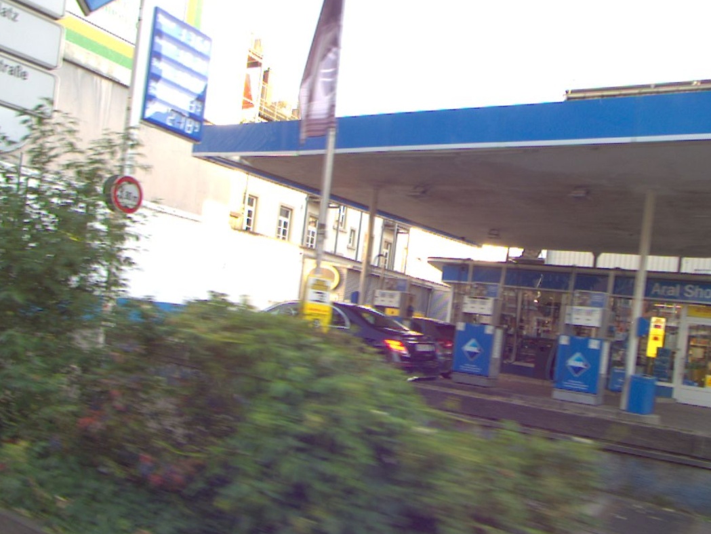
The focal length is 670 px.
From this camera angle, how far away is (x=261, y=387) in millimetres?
3343

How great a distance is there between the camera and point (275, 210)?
37375 mm

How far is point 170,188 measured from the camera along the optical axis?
25.2m

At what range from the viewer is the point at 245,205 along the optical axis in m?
29.5

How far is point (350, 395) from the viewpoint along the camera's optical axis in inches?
119

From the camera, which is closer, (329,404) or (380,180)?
(329,404)

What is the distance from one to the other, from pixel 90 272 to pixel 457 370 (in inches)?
352

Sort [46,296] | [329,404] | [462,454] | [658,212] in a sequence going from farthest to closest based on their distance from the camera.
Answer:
1. [658,212]
2. [462,454]
3. [46,296]
4. [329,404]

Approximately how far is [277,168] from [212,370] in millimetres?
10544

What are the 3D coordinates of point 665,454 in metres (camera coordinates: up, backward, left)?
(-1.67, -5.98, -2.88)

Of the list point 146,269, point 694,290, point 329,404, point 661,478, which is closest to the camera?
point 329,404

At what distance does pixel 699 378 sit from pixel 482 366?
1074cm

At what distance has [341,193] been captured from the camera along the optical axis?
1618cm

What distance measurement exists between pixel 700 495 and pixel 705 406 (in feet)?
42.3

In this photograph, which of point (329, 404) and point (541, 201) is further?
point (541, 201)

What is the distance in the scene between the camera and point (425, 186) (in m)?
14.3

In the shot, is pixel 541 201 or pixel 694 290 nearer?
pixel 541 201

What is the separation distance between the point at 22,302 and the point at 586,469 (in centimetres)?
511

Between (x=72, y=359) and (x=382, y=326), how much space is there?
773cm

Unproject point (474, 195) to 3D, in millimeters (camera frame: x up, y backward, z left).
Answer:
(1469, -14406, -2559)

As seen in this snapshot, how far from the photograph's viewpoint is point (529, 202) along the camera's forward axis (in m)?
14.4

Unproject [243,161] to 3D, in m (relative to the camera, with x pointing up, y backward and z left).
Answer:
(2.16, -14.74, 2.39)

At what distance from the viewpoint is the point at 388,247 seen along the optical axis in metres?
47.7
